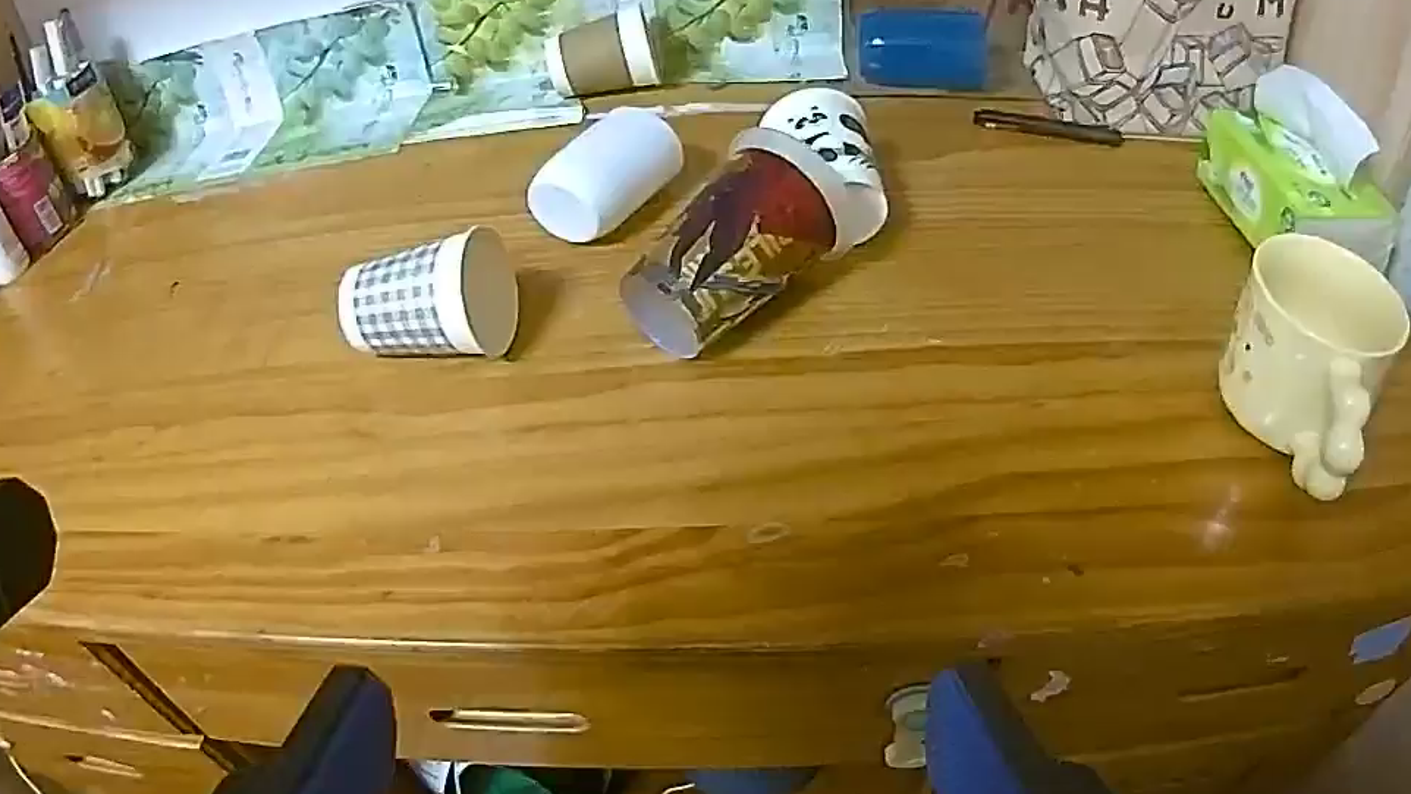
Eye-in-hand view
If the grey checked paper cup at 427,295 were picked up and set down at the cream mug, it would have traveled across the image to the right.
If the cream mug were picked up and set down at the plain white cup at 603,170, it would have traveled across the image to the left.
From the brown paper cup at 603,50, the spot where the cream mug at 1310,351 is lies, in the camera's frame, 33.9 centimeters right, 26.2 centimeters down and 32.7 centimeters back.
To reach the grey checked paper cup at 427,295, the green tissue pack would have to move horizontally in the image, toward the left.
